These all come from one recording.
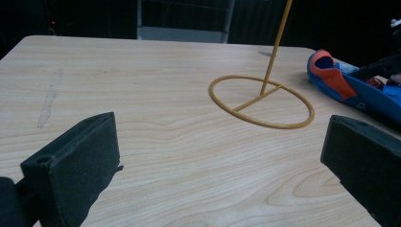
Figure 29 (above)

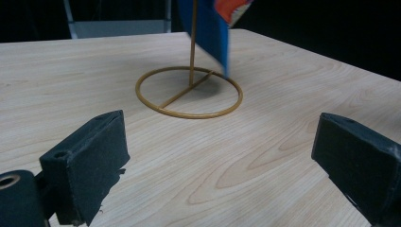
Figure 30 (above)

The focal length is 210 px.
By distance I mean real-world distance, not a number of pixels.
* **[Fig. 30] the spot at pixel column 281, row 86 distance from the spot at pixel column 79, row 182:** 35.2 cm.
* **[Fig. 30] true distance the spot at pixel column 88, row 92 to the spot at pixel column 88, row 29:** 153.3 cm.
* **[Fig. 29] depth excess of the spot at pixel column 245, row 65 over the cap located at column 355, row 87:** 12.2 cm.
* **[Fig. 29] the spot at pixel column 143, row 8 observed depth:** 155.1 cm.
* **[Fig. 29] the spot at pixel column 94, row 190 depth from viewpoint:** 7.0 cm.
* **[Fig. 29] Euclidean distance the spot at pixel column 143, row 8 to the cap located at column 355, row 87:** 158.0 cm.
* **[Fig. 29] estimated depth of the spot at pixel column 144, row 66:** 36.9 cm.
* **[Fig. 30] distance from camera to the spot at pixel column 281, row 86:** 35.7 cm.
